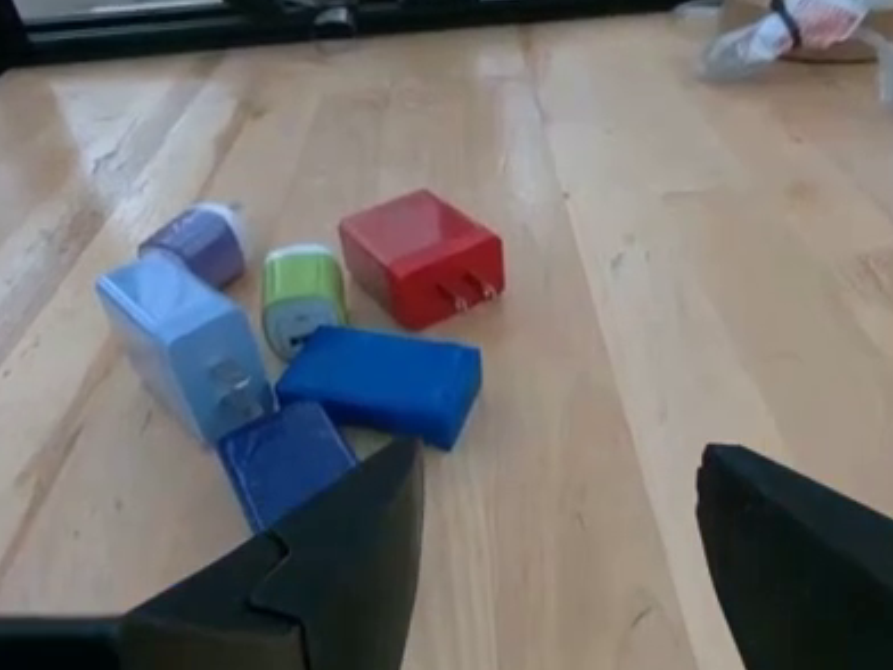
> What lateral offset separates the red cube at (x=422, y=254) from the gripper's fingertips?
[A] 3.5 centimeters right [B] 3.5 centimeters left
B
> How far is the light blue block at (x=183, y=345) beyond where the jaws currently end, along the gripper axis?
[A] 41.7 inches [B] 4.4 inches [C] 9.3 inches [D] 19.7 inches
B
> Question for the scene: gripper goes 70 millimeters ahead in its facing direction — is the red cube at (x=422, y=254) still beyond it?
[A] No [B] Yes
B
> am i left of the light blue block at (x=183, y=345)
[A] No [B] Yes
A
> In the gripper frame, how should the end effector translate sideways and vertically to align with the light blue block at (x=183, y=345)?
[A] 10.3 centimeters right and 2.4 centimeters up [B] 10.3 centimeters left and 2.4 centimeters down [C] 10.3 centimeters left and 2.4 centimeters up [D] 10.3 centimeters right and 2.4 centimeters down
B
